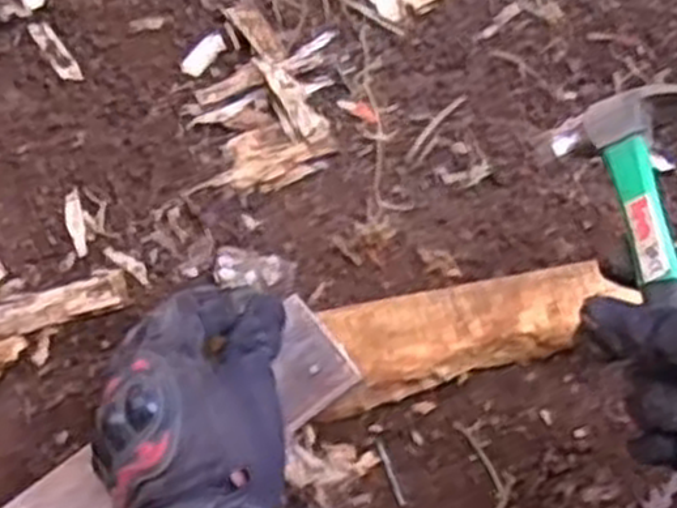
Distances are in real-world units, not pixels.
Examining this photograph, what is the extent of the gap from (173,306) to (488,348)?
186mm

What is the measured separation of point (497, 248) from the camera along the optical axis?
646 mm

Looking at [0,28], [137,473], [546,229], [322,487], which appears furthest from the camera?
[0,28]

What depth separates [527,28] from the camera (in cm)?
76.8

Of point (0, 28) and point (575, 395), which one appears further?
point (0, 28)

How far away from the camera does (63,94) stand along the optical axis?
0.708 m

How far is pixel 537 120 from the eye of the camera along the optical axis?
0.735 metres

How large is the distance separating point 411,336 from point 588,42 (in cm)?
30.2

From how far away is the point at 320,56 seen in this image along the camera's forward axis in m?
0.724

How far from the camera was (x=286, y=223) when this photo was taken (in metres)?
0.661

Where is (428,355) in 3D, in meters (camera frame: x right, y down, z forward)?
(0.052, 0.059, 0.599)

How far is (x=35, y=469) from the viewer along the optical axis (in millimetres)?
608

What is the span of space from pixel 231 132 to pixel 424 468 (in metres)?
0.253

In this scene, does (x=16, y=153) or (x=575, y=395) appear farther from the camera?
(x=16, y=153)

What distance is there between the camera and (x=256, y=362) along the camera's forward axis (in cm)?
53.8

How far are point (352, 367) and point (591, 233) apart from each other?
19.2cm

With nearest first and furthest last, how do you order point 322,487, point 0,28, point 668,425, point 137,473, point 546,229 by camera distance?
point 668,425 → point 137,473 → point 322,487 → point 546,229 → point 0,28

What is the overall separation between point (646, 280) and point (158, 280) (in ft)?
0.991

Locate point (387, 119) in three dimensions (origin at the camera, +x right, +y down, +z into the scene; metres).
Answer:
(0.034, -0.092, 0.709)

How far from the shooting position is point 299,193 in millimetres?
673

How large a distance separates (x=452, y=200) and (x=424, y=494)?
0.192 m

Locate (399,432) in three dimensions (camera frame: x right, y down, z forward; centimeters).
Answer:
(3.5, 10.4, 60.4)
